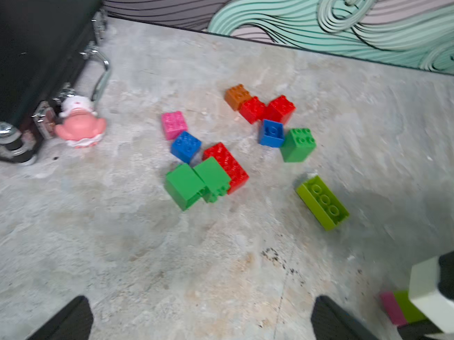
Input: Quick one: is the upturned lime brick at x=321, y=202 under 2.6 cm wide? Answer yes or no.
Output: no
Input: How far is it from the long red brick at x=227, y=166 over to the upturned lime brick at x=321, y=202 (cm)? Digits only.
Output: 13.2
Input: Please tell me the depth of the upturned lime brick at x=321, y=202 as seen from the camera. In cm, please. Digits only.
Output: 31.1
